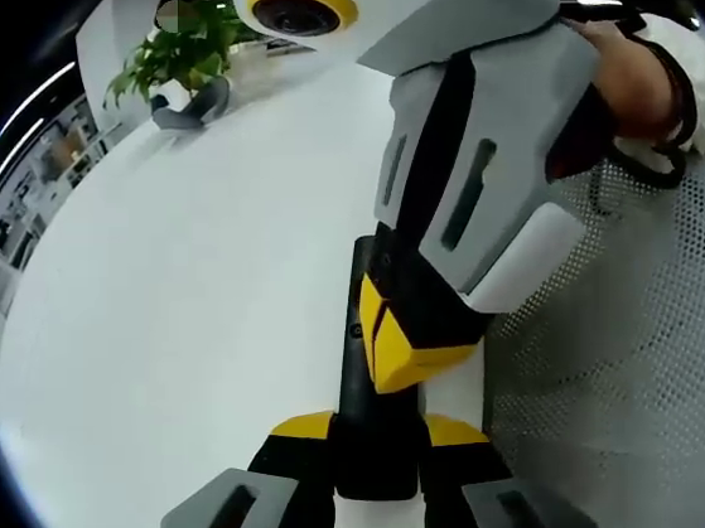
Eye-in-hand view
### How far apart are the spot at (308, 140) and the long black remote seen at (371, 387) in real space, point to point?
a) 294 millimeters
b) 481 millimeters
a

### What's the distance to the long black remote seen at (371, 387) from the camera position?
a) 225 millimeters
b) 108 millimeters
b

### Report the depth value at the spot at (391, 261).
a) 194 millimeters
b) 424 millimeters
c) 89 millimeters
c

